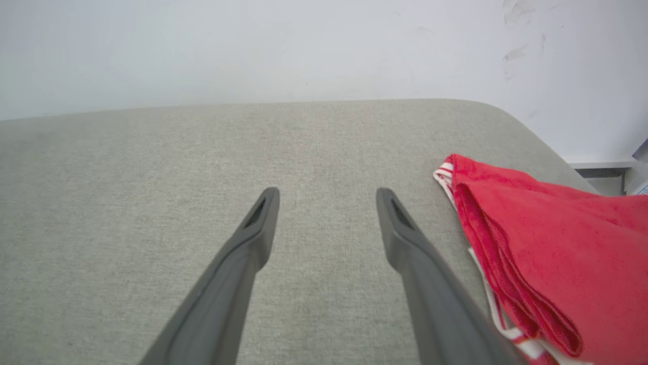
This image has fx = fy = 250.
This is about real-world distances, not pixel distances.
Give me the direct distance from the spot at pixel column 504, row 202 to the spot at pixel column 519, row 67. 49.6 centimeters
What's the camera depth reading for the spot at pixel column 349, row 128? 31.8 centimeters
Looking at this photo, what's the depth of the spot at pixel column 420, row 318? 6.5 centimeters
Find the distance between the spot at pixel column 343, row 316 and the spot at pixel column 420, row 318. 10.7 centimeters
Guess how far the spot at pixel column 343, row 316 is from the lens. 15.9 centimeters
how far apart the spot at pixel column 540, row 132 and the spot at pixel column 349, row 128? 58.7 centimeters
